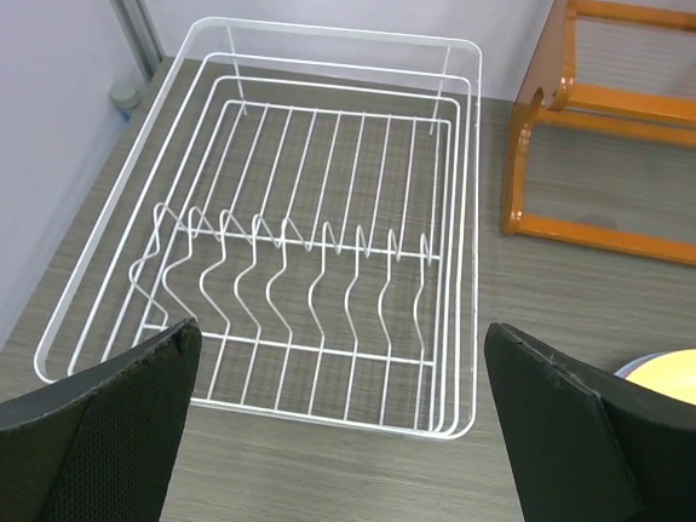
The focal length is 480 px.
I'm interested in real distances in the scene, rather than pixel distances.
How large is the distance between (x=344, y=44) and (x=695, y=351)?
1.636 feet

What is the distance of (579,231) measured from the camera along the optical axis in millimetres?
486

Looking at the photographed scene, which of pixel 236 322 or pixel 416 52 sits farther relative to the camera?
pixel 416 52

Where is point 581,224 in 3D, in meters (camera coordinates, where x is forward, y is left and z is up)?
(0.512, -0.255, 0.040)

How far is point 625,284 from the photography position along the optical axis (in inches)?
18.86

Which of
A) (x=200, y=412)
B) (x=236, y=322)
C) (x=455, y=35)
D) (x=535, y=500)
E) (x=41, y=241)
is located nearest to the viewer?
(x=535, y=500)

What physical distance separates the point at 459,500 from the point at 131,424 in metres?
0.354

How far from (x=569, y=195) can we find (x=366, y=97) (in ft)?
0.900

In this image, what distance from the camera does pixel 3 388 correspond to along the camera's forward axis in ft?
1.419

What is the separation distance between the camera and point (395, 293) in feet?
1.561

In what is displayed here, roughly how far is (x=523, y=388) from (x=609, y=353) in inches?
15.40

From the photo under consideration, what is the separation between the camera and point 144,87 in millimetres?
652

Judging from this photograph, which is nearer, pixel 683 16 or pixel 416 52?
pixel 683 16

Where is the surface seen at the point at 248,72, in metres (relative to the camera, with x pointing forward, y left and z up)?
(0.630, 0.130, 0.247)

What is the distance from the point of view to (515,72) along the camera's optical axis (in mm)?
580

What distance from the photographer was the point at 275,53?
61.6 cm

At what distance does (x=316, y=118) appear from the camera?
1.945 feet

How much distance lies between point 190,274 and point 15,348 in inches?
6.89

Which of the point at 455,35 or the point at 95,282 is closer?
the point at 95,282

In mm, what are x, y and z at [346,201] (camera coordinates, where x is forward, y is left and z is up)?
(531, 1, 65)

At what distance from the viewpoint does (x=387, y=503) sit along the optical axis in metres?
0.382

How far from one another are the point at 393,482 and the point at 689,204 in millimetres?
449

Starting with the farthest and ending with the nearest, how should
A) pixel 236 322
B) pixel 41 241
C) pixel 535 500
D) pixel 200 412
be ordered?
pixel 41 241, pixel 236 322, pixel 200 412, pixel 535 500
